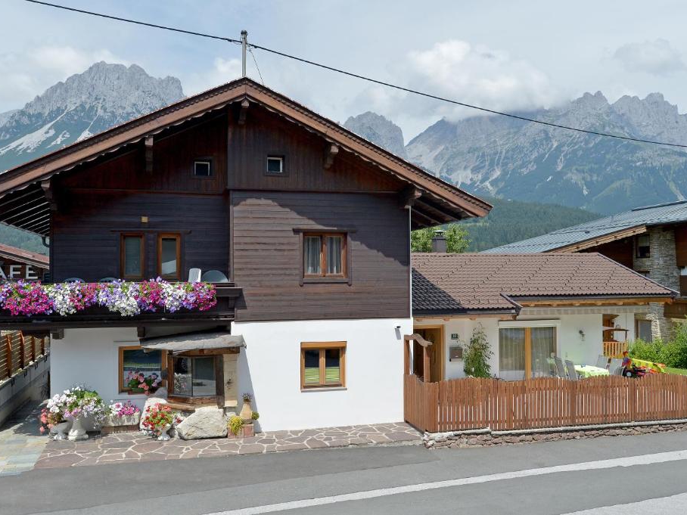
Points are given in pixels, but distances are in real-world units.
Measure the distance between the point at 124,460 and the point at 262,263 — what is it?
519 cm

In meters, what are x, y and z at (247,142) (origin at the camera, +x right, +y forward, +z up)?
(-2.32, 14.22, 2.77)

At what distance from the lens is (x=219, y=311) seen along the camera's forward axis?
1382 centimetres

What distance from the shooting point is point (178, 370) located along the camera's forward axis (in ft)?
45.9

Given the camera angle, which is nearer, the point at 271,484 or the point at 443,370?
the point at 271,484

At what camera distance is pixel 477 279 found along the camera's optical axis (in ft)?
64.1

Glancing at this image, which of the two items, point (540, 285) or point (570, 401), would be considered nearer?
point (570, 401)

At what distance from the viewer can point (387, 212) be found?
15.1m

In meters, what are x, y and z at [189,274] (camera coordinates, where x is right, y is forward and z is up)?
(-3.69, 14.13, -0.40)

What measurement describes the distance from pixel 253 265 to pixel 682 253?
3008 centimetres

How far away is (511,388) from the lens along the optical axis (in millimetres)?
14006

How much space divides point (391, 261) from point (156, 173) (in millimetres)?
6147

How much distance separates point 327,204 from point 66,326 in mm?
6550

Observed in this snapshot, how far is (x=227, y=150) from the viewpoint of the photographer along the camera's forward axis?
1423 cm

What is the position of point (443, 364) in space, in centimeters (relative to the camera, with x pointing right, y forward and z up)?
(291, 1728, -310)

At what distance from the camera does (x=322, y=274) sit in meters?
14.6

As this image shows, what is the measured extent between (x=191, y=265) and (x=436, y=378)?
784cm

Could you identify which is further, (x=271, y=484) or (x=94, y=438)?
(x=94, y=438)

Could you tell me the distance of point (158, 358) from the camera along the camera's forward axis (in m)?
14.3

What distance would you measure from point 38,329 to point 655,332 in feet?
111

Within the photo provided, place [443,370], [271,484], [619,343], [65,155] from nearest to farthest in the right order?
1. [271,484]
2. [65,155]
3. [443,370]
4. [619,343]

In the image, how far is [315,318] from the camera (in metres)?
14.4

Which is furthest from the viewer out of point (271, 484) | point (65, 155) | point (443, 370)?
point (443, 370)
